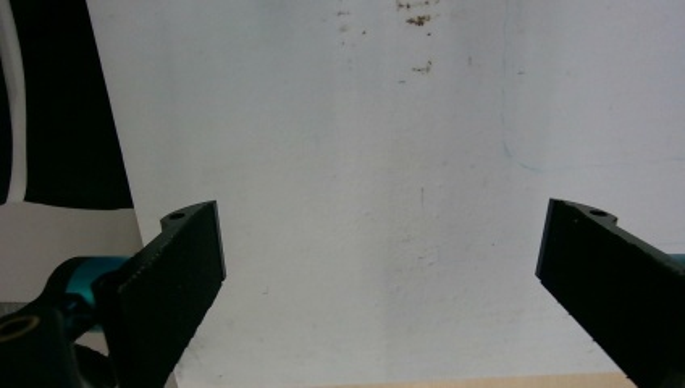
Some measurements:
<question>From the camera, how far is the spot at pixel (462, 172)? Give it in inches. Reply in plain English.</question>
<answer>I'd estimate 11 in.</answer>
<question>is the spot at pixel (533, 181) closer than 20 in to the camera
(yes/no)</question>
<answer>yes</answer>
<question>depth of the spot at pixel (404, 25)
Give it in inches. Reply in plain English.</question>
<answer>10 in or so.</answer>
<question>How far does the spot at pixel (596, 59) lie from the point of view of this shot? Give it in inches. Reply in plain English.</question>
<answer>I'd say 10 in.</answer>
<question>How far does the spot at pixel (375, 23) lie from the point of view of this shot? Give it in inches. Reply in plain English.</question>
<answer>The spot at pixel (375, 23) sits about 10 in away.</answer>
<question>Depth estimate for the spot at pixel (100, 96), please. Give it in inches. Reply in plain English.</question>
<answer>13 in.</answer>
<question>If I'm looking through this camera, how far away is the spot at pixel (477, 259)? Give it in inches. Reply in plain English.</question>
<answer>Looks like 12 in.</answer>
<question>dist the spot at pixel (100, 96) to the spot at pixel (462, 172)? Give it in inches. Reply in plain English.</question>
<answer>approx 13 in</answer>
